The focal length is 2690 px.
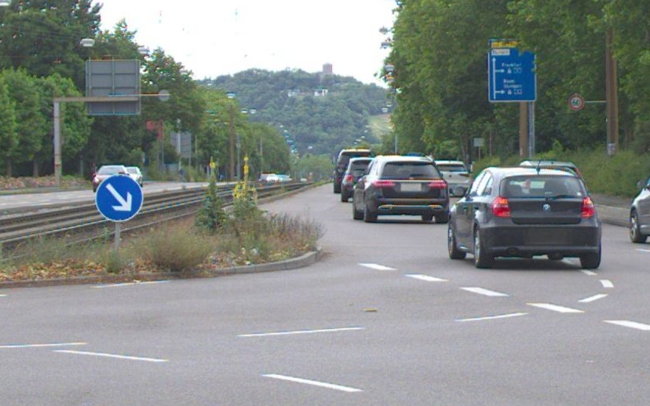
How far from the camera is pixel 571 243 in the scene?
3576 centimetres

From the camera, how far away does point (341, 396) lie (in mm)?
17944

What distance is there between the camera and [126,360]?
68.0 ft

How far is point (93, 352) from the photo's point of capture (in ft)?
70.6
